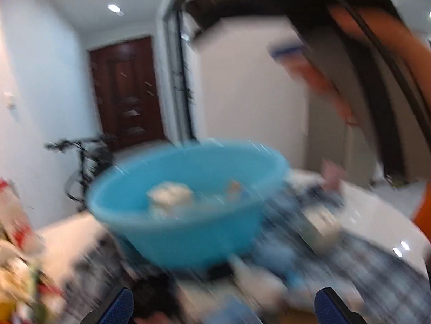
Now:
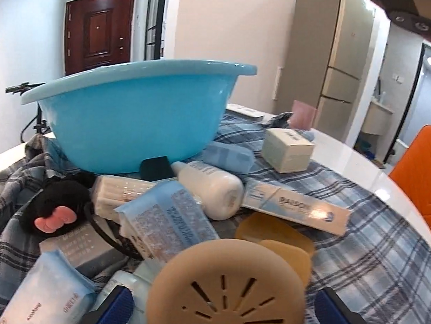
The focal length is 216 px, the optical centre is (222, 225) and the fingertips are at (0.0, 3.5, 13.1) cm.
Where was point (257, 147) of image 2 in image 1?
[296, 226]
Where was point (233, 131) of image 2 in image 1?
[274, 212]
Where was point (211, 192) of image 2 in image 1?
[263, 296]
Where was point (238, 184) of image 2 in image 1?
[282, 287]
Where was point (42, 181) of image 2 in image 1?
[120, 275]
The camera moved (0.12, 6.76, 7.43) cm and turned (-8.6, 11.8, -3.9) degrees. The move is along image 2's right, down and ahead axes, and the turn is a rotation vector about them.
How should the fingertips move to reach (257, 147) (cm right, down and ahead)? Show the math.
Match in image 1: (296, 226)
Lens distortion: too large to triangulate
Estimated depth ≈ 30.0 cm
Right of the camera ≈ 5.3 cm
Down from the camera ≈ -11.5 cm
From the fingertips = (right, down, depth) − fingertips = (5.3, -11.5, 30.0) − (0.0, 3.5, 13.1) = (5.3, -15.0, 16.9) cm
Between the fingers? no
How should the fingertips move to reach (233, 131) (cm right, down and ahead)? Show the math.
Match in image 1: (274, 212)
Lens distortion: too large to triangulate
Estimated depth ≈ 31.8 cm
Right of the camera ≈ 1.7 cm
Down from the camera ≈ -14.8 cm
From the fingertips = (right, down, depth) − fingertips = (1.7, -14.8, 31.8) − (0.0, 3.5, 13.1) = (1.7, -18.3, 18.7) cm
Between the fingers? no
